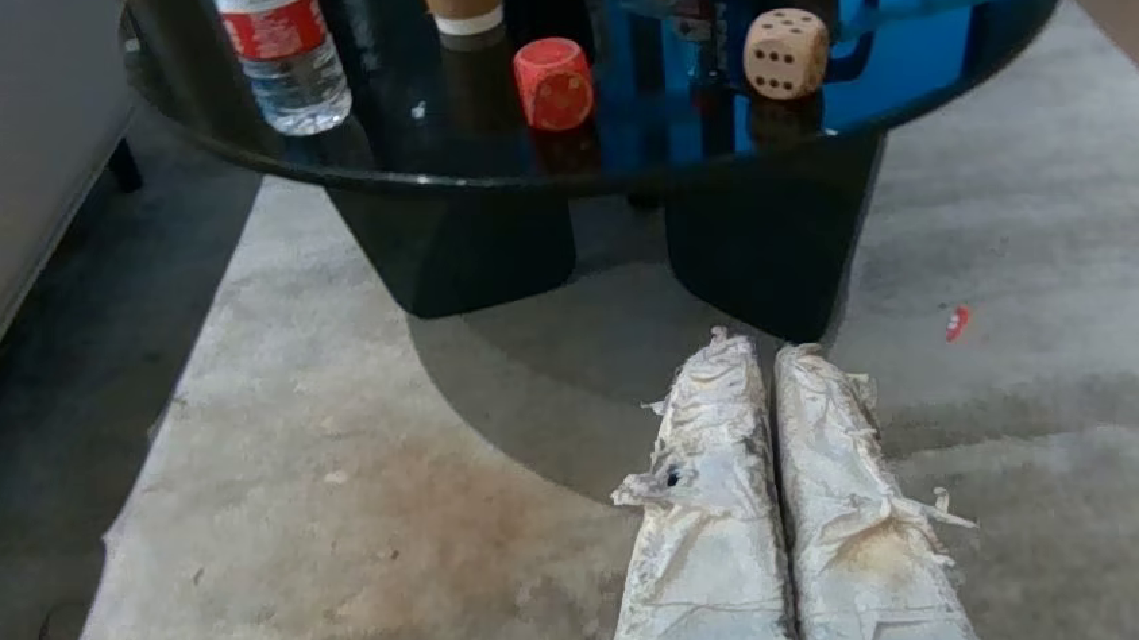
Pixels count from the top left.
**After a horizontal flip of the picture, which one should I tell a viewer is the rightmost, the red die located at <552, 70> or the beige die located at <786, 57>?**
the red die

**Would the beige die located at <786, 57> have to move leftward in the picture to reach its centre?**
yes

